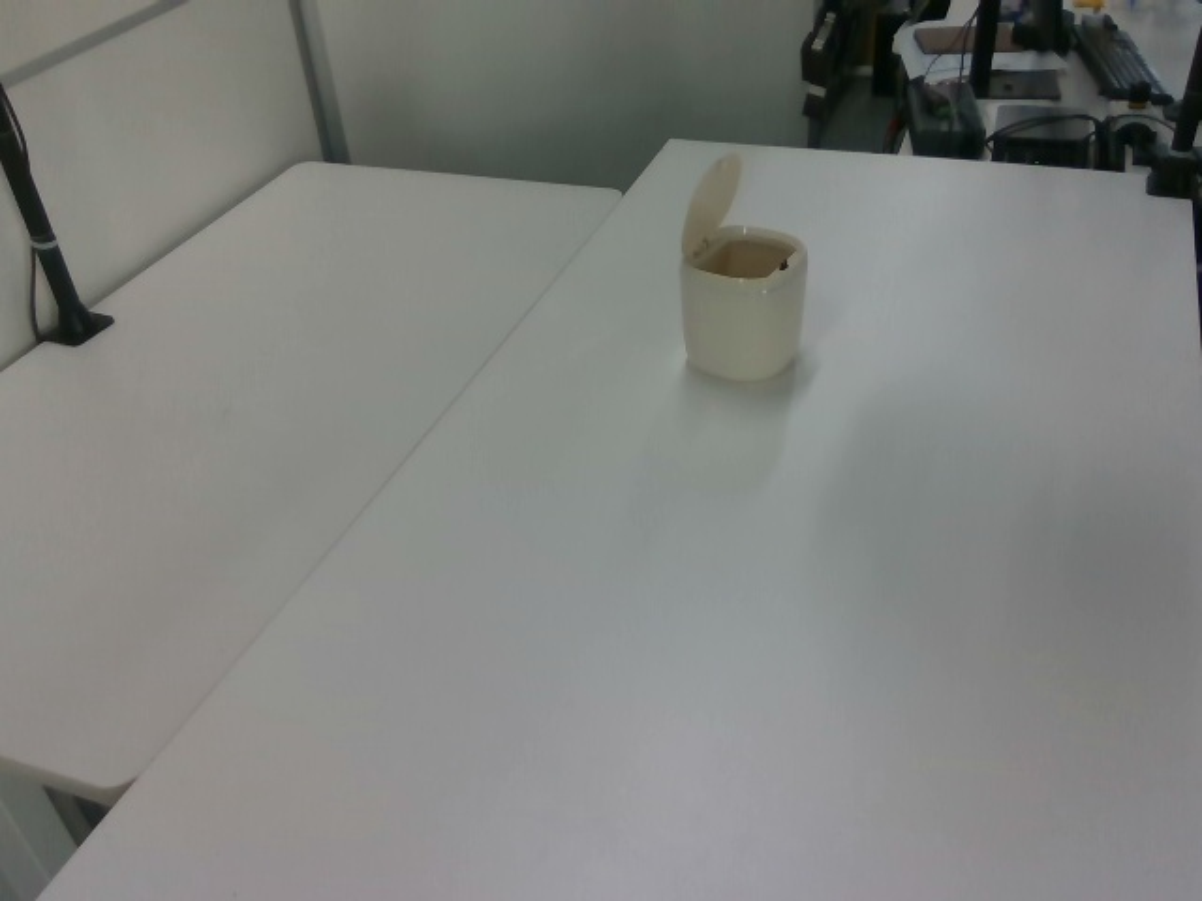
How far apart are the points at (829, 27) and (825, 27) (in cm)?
0.3
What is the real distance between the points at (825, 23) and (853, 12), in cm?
4.8
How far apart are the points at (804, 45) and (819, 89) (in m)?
0.075
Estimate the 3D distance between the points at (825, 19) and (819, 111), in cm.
10.6
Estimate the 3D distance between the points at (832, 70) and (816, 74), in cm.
1.9
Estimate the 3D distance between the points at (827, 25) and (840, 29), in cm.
1.7
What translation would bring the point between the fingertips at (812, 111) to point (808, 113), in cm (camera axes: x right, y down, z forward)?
-0.5, 0.3, -0.5
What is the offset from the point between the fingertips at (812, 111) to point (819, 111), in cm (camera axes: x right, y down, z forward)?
0.5, 0.3, -1.2
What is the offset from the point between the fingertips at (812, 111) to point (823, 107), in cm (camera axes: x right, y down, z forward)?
0.8, 0.0, -1.4
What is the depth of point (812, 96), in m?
1.102
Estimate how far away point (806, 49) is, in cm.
102.8
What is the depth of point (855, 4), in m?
1.052
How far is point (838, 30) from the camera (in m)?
1.033
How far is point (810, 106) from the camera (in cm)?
111.1
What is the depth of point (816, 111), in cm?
111.0
